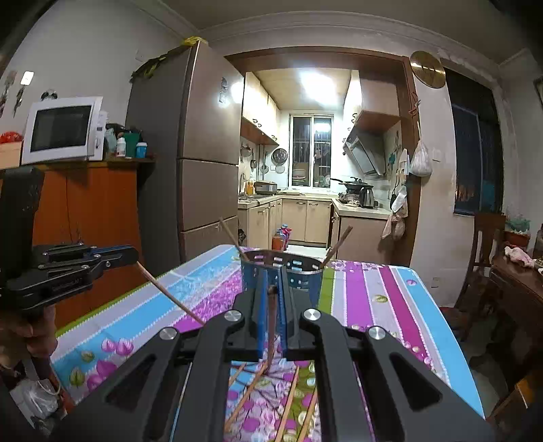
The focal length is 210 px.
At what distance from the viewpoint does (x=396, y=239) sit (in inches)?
55.04

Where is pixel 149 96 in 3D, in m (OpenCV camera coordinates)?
(-0.735, -0.766, 0.901)

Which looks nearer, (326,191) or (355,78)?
(355,78)

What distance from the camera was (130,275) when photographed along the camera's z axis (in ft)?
2.865

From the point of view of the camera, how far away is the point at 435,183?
1.168 metres

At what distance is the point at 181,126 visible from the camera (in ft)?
2.794

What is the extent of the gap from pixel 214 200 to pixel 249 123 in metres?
1.365

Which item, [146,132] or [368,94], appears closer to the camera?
[146,132]

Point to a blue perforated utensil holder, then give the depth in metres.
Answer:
(305, 281), 0.318 metres

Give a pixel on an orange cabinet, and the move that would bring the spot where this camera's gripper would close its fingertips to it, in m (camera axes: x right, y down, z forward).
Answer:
(95, 218), offset (-0.772, -0.065, 0.528)

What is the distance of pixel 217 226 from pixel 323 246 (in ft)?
7.665

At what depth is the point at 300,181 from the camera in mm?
3669

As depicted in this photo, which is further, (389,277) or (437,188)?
(437,188)

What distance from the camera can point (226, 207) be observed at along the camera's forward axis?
4.269ft

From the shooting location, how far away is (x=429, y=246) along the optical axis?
4.119 feet

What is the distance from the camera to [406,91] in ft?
3.726

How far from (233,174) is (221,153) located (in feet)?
0.680

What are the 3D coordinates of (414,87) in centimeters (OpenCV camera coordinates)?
(108.6, -104.9, 105.4)

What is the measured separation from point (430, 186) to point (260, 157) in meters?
2.875
